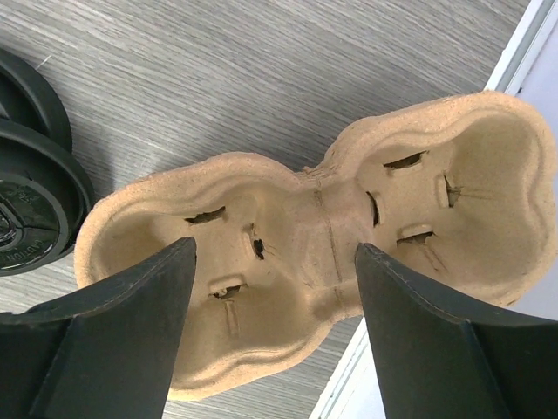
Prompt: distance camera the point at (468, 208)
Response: 0.160 meters

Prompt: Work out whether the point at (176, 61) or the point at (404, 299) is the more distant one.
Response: the point at (176, 61)

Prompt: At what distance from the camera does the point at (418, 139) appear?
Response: 0.136 meters

